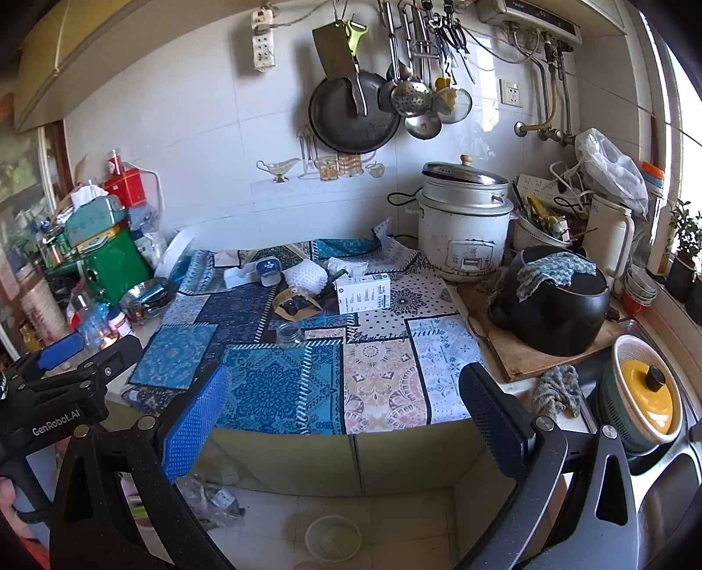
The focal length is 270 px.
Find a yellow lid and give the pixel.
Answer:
(645, 395)

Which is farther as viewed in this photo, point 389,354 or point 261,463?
point 261,463

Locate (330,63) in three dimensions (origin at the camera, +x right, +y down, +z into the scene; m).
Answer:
(-0.031, -0.552, 0.487)

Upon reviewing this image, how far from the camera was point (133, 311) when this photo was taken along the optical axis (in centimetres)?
57.5

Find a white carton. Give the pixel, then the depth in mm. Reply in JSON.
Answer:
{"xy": [363, 293], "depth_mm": 570}

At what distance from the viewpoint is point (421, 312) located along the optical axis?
1.884ft

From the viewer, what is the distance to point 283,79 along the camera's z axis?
1.847 feet

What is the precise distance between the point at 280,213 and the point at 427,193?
1.437 ft

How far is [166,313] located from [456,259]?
2.602ft

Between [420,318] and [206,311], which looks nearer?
[420,318]

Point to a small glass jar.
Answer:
(290, 334)

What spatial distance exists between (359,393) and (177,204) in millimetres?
815

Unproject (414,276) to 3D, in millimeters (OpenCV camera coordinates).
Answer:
(187, -36, 699)

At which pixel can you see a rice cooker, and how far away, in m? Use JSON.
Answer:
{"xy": [465, 228], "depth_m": 0.544}

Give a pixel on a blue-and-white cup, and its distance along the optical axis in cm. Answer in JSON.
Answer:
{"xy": [269, 270], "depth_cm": 69.8}

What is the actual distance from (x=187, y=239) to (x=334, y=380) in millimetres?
629

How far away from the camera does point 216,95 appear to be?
0.572 meters

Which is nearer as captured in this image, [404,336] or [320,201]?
[404,336]

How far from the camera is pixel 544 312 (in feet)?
1.242

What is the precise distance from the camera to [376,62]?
0.523 m

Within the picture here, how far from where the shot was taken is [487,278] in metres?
0.599

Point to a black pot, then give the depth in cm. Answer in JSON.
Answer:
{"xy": [553, 303], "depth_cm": 36.2}

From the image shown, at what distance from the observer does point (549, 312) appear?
0.371 meters
